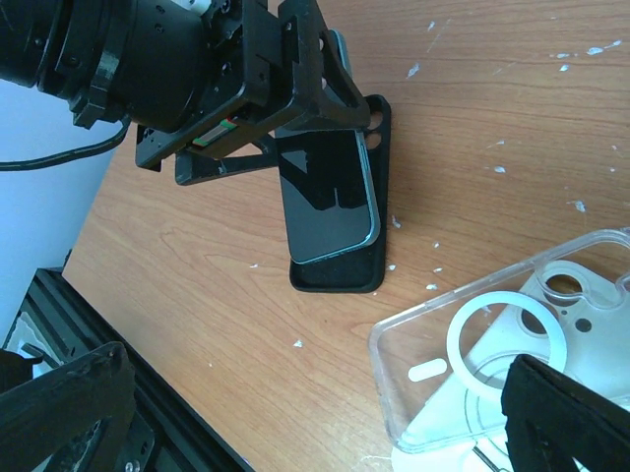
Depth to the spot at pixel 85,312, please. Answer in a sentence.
It's 18.8 inches away.
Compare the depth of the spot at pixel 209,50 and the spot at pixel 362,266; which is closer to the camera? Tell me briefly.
The spot at pixel 209,50.
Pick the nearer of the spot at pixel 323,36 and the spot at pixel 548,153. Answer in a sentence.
That would be the spot at pixel 323,36.
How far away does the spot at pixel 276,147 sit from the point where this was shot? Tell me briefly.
11.0 inches.
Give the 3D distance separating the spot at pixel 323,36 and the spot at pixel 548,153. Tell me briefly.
Straight line: 5.7 inches.
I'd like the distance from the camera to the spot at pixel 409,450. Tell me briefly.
Close to 8.3 inches.
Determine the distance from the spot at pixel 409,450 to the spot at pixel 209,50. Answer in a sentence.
That's roughly 8.9 inches.
